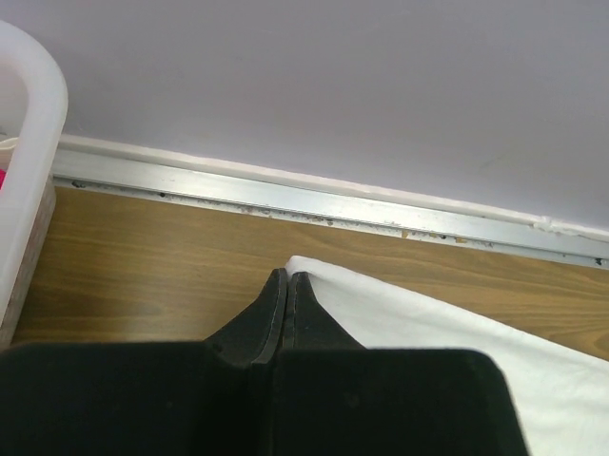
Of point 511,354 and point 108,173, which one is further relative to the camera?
point 108,173

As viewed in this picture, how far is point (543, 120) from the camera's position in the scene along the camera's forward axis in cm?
19.2

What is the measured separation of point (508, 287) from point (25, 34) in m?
0.335

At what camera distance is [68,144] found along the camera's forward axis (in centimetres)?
25.0

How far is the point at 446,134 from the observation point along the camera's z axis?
212 mm

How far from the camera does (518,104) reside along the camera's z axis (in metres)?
0.181

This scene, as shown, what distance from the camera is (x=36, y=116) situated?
146 millimetres

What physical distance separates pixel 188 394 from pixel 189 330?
21.6cm

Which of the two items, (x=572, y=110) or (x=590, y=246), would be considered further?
(x=590, y=246)

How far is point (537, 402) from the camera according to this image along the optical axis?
8.89 inches

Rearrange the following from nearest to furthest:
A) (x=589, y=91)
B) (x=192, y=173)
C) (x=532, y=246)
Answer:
1. (x=589, y=91)
2. (x=192, y=173)
3. (x=532, y=246)

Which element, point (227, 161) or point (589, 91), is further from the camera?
point (227, 161)

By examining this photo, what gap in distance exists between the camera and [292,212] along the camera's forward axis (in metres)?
0.276

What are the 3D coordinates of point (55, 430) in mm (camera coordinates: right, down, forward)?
(-20, 16, 30)

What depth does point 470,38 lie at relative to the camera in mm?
147

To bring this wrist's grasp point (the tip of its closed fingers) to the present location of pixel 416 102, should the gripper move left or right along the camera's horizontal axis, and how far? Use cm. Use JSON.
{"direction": "right", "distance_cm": 6.1}

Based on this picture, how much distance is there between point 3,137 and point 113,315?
0.113 metres

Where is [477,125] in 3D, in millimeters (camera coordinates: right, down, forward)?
(93, -58, 202)

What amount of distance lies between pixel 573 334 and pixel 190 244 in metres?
0.307

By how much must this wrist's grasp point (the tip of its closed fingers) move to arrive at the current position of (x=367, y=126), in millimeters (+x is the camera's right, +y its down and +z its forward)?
(41, -79, 63)

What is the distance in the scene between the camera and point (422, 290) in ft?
0.912

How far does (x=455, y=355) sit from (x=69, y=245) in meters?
0.255

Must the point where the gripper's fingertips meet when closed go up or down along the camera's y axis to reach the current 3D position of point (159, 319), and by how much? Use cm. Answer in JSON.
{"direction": "down", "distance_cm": 3.6}

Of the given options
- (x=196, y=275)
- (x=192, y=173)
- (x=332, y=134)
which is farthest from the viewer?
(x=192, y=173)

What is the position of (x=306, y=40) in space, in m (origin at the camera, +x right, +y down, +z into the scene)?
(0.000, -0.080, 0.154)

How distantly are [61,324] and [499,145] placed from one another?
281 millimetres

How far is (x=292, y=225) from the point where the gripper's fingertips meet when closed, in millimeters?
120
